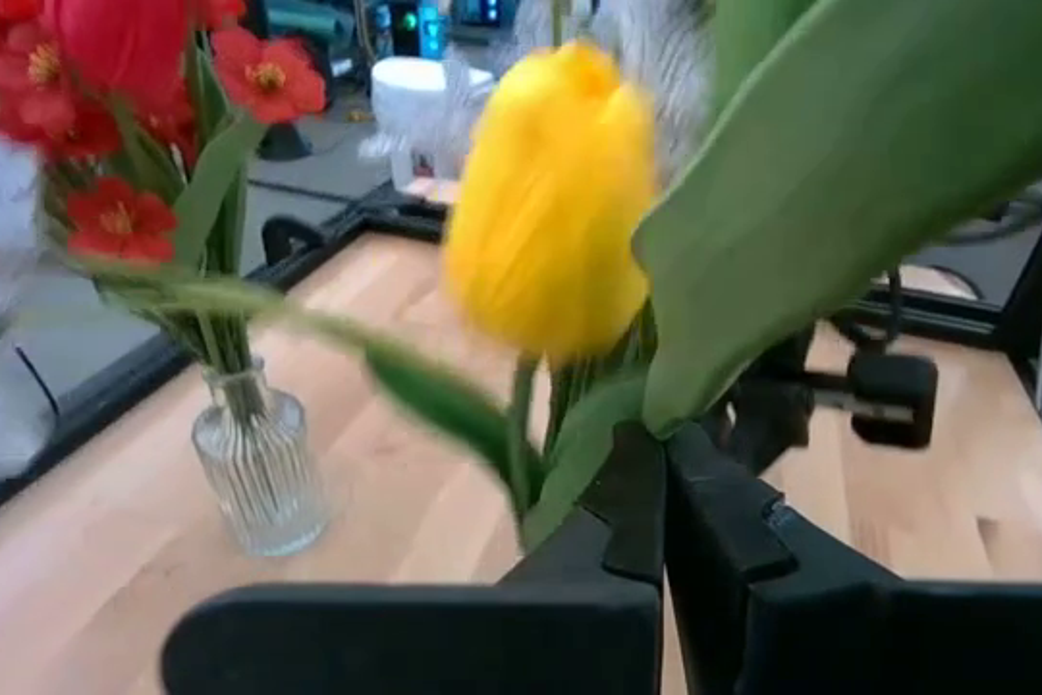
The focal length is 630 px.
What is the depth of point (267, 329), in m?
0.575
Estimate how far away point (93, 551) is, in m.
0.376
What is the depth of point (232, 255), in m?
0.280
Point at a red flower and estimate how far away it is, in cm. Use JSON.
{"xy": [122, 219], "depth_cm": 22.4}
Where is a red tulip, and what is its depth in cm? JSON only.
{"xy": [122, 37], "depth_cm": 18.0}
